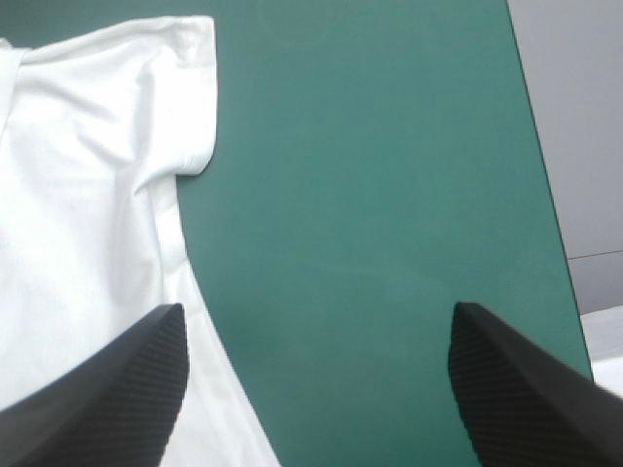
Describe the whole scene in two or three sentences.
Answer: A white piece of fabric lies on the left side of a dark green surface, running out of the frame. Two dark gripper fingers reach in from the bottom, one on each side. Beyond the green surface's right edge there is a plain grey area with a white patch below it.
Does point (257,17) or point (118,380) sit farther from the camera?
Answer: point (257,17)
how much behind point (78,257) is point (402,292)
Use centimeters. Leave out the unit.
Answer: 4.9
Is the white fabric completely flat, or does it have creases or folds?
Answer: It has some creases and folds.
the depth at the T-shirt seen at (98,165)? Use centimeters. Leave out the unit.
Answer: 33.6
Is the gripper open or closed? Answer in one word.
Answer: Open
